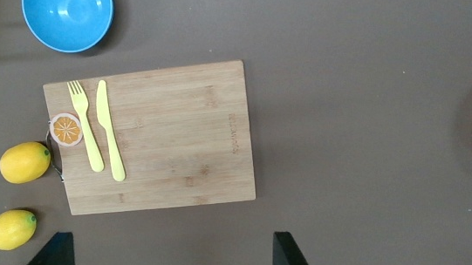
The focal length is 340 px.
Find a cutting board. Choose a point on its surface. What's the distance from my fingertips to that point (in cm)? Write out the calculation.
Where the fingertips would meet: at (174, 239), depth ~ 16.4 cm
Cutting board: at (167, 134), depth ~ 56.5 cm
Ahead = object depth - fingertip depth = 56.5 - 16.4 = 40.1 cm
Right of the fingertips ~ -3.6 cm
Down from the fingertips ~ -2.4 cm
Distance = sqrt(ahead**2 + right**2 + down**2) = sqrt(40.1**2 + (-3.6)**2 + (-2.4)**2) = 40.3 cm
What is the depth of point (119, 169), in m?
0.58
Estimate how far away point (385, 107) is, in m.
0.54
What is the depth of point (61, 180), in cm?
59.5
